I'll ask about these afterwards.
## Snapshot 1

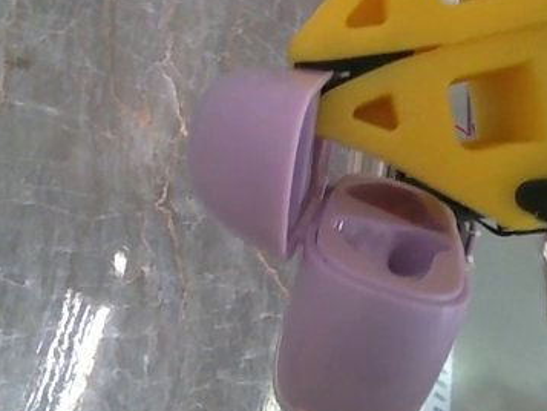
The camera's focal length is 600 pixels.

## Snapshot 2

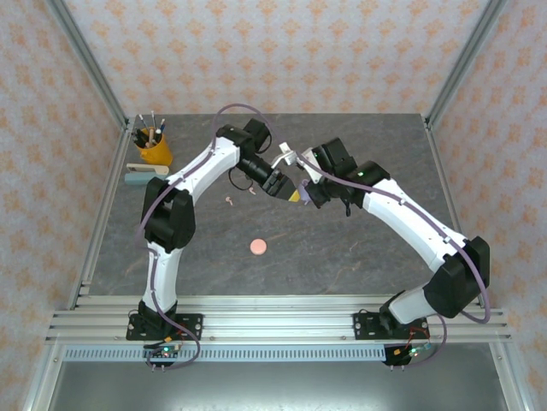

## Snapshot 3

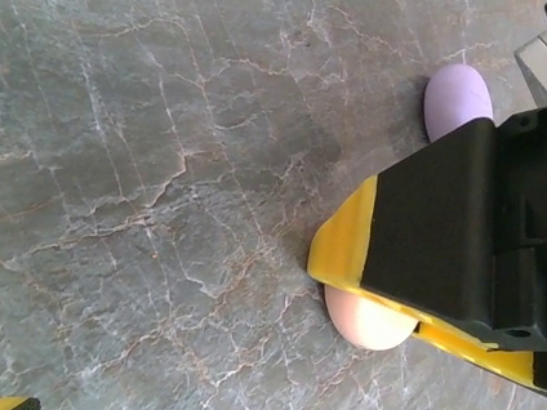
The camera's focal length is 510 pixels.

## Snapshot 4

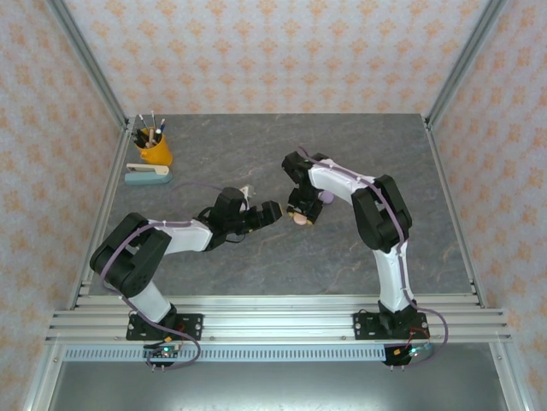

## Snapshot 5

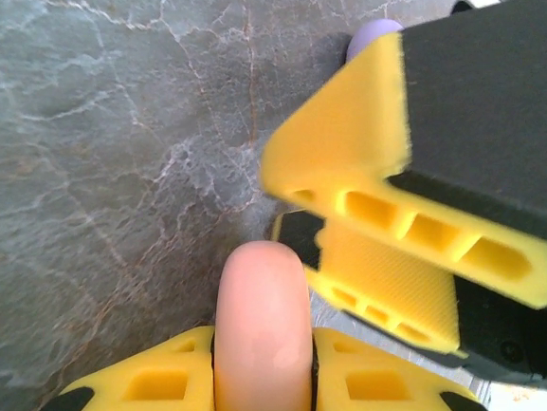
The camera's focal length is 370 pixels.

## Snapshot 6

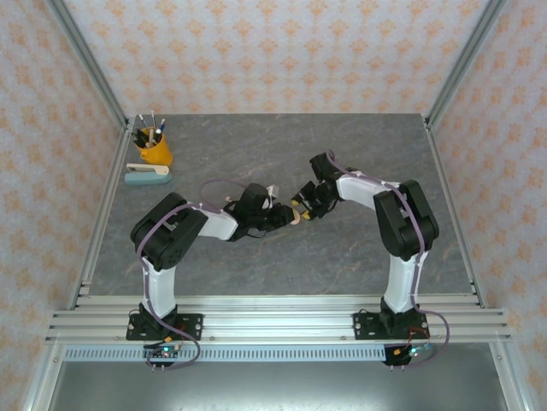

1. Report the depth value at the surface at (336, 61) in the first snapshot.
The surface at (336, 61) in the first snapshot has a depth from the camera of 83 millimeters.
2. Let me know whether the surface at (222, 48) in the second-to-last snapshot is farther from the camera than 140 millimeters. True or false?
False
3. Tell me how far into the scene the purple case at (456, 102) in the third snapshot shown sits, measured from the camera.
Seen from the camera, the purple case at (456, 102) in the third snapshot shown lies at a depth of 236 millimeters.
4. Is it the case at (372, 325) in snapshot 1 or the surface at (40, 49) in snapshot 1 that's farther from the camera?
Of the case at (372, 325) in snapshot 1 and the surface at (40, 49) in snapshot 1, the more distant from the viewpoint is the surface at (40, 49) in snapshot 1.
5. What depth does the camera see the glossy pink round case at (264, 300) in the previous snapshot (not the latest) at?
The camera's distance to the glossy pink round case at (264, 300) in the previous snapshot (not the latest) comes out to 72 millimeters.
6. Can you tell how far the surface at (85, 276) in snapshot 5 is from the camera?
The surface at (85, 276) in snapshot 5 is at a depth of 76 millimeters.
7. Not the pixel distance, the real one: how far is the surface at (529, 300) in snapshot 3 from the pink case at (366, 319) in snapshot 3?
distance from the surface at (529, 300) in snapshot 3 to the pink case at (366, 319) in snapshot 3 is roughly 74 millimeters
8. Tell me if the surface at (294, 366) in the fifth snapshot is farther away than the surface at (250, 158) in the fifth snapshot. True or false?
False
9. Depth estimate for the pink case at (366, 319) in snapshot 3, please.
The z-distance from the camera to the pink case at (366, 319) in snapshot 3 is 177 millimeters.
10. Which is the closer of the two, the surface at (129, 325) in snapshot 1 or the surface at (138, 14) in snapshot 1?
The surface at (129, 325) in snapshot 1 and the surface at (138, 14) in snapshot 1 differ in depth, and the closer of them is the surface at (129, 325) in snapshot 1.
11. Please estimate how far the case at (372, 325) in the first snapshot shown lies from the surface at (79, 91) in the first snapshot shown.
The case at (372, 325) in the first snapshot shown and the surface at (79, 91) in the first snapshot shown sit about 254 millimeters from each other.
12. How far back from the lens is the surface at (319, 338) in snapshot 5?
The range from the camera to the surface at (319, 338) in snapshot 5 is 81 millimeters.
